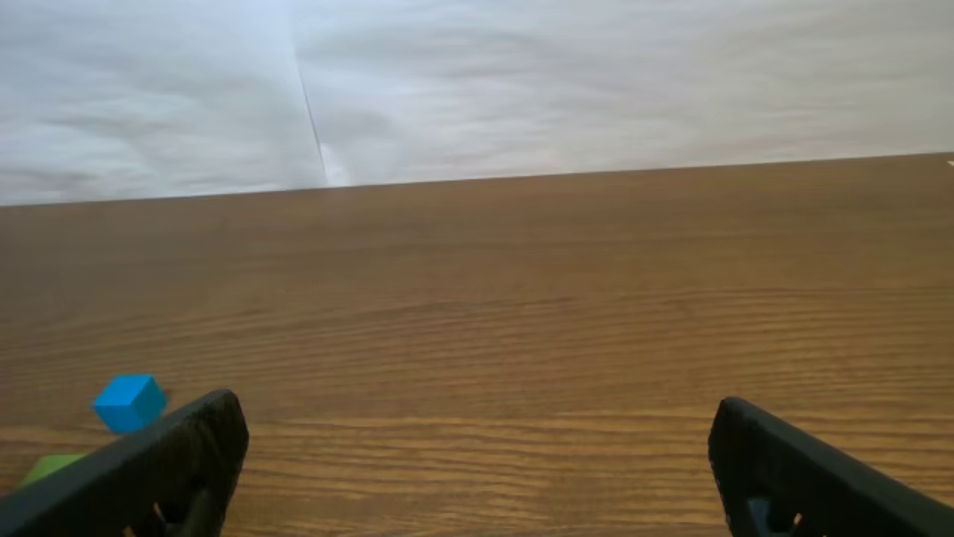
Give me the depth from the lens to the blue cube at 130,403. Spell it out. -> Thirty-one centimetres.
